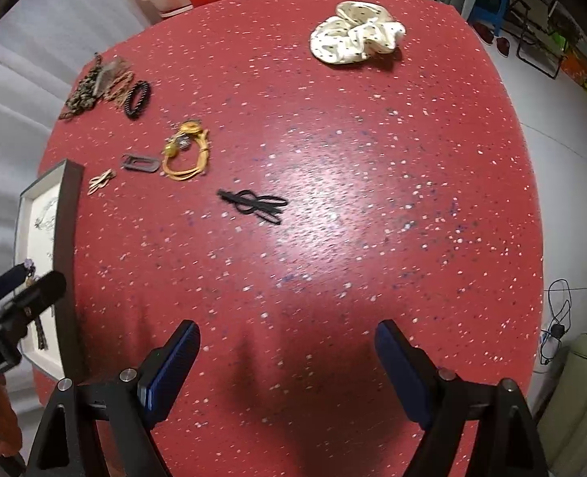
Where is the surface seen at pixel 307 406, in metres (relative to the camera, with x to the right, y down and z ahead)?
(0.012, 0.130, 0.162)

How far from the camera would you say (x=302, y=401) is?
0.16 metres

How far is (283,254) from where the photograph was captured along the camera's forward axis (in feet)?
0.60

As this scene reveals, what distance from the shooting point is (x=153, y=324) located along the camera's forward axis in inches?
7.47

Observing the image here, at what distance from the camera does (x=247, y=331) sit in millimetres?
177

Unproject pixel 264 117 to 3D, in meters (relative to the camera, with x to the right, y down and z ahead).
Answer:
(-0.024, -0.108, 0.202)

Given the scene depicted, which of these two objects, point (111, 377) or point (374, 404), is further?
point (111, 377)

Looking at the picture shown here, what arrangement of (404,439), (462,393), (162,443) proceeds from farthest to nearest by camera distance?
(162,443) → (404,439) → (462,393)

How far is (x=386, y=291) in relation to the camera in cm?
16.8

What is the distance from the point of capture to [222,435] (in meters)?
0.17

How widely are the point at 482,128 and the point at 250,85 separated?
232 millimetres

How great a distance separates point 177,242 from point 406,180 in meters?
0.19

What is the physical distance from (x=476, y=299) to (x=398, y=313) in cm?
7.1

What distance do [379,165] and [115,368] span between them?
32.4 centimetres

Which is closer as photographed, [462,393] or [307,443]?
[462,393]

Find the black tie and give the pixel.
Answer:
(252, 202)

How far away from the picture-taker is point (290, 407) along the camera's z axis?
164 mm

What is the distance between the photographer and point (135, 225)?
0.21 m
